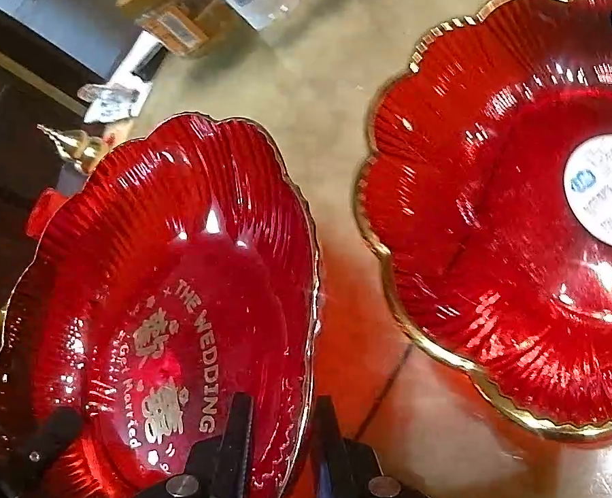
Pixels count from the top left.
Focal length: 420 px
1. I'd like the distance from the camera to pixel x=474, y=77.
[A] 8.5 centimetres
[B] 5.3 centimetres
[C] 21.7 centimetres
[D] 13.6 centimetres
D
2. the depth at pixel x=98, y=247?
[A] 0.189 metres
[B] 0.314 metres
A
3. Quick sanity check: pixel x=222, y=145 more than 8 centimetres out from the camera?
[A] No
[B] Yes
B
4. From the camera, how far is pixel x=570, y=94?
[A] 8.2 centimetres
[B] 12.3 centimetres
B
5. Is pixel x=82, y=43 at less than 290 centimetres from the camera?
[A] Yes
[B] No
A
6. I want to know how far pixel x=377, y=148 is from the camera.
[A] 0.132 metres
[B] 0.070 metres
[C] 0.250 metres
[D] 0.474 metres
A
